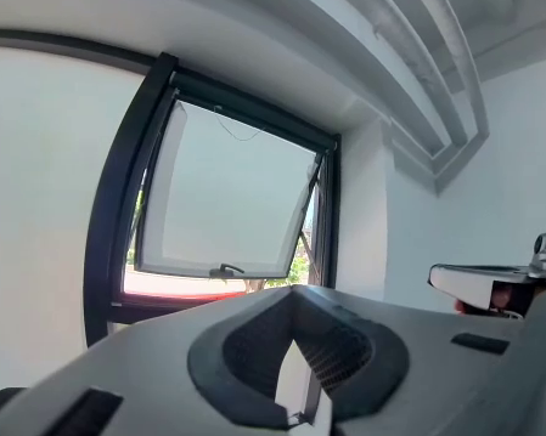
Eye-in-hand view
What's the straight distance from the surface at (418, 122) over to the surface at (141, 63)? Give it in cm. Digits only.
160.3
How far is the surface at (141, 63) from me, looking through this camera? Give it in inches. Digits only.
20.0
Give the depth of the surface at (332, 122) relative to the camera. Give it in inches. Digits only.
33.1
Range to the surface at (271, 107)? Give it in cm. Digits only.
75.8
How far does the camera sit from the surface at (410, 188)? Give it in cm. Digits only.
94.5
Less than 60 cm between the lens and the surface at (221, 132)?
No.
